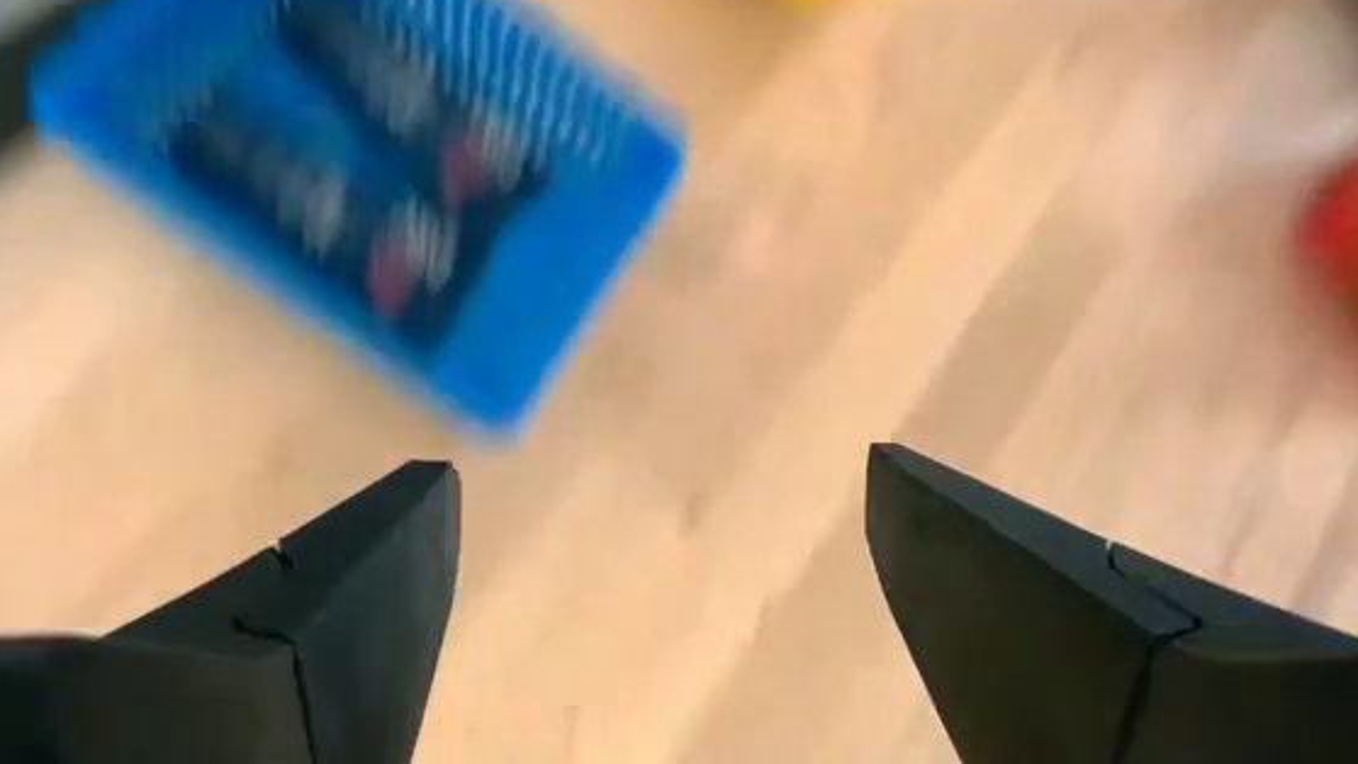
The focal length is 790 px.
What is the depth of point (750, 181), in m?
0.329
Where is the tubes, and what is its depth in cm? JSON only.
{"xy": [332, 208], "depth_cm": 26.4}
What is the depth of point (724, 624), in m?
0.298
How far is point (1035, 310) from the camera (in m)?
0.372
